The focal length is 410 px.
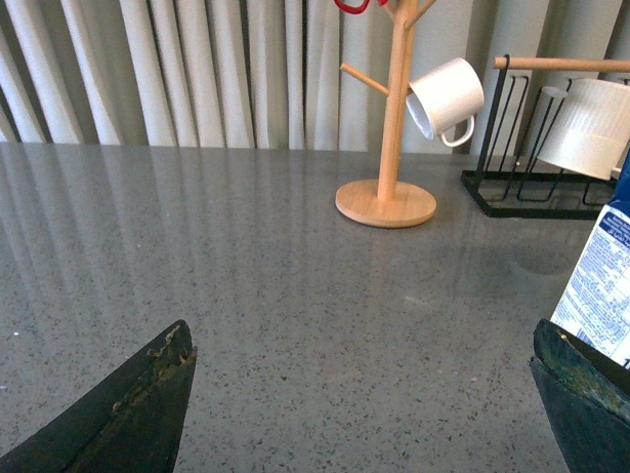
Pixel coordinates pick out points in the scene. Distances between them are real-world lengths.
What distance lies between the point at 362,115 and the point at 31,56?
555 mm

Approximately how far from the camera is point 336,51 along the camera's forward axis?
64.8 cm

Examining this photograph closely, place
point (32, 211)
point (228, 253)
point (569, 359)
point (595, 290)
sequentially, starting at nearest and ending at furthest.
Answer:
point (569, 359)
point (595, 290)
point (228, 253)
point (32, 211)

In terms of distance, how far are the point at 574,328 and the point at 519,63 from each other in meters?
0.331

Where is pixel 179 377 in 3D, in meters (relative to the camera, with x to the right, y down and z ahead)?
(-0.030, 0.031, 0.090)

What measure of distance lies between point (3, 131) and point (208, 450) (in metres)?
0.794

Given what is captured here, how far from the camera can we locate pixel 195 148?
2.471 feet

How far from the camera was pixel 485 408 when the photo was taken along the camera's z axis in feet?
0.838

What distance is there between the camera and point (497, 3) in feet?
2.065

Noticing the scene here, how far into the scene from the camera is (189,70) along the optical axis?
679 mm

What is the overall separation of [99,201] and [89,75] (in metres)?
0.287

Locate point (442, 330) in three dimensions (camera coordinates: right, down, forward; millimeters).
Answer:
(101, 75, 322)

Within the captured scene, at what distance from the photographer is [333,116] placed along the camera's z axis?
0.706 m

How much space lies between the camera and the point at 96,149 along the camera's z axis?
2.421 ft

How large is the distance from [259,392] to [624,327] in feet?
0.768

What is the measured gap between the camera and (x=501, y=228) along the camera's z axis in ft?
1.603

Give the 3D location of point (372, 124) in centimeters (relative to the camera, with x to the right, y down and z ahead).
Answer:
(10.1, -19.7, 72.4)

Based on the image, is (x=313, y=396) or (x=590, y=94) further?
(x=590, y=94)

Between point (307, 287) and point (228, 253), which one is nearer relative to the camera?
point (307, 287)

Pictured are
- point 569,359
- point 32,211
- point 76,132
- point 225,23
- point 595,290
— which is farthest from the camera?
point 76,132

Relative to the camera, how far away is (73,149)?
73.4cm

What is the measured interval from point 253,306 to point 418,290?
5.83 inches

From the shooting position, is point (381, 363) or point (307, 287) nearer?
point (381, 363)
